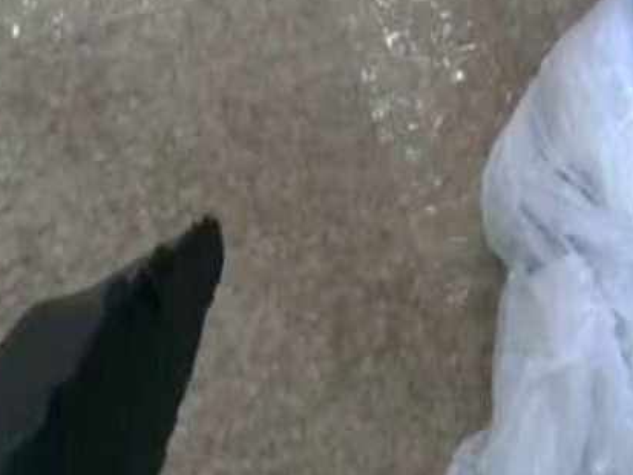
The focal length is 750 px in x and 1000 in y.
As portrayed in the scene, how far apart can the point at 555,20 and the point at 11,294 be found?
0.542 feet

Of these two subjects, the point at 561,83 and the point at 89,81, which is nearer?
the point at 561,83

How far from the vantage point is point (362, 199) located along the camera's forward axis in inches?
8.16

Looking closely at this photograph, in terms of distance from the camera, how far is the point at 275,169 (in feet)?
0.690

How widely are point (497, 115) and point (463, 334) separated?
0.178 feet

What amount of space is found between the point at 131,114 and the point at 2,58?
0.119 feet

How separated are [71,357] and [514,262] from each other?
0.361ft

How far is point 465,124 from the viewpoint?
216mm

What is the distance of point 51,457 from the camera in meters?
0.083

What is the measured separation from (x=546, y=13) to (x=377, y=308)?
9.6cm

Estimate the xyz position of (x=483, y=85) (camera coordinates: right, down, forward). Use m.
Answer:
(0.051, -0.035, 0.220)

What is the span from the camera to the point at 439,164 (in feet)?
0.693

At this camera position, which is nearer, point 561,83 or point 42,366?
point 42,366

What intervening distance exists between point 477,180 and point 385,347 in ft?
0.155

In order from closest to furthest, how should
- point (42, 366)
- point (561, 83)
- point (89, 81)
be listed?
point (42, 366), point (561, 83), point (89, 81)

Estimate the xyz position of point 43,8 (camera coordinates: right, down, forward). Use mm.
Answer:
(-74, -48, 227)

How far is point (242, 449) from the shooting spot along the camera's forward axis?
0.185 meters

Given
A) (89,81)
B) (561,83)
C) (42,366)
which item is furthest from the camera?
(89,81)

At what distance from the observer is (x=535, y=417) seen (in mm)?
136

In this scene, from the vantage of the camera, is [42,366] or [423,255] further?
[423,255]

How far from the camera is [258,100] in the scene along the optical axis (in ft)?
0.714

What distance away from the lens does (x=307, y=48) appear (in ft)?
0.734

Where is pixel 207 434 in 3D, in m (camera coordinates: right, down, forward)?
(-0.025, 0.036, 0.187)
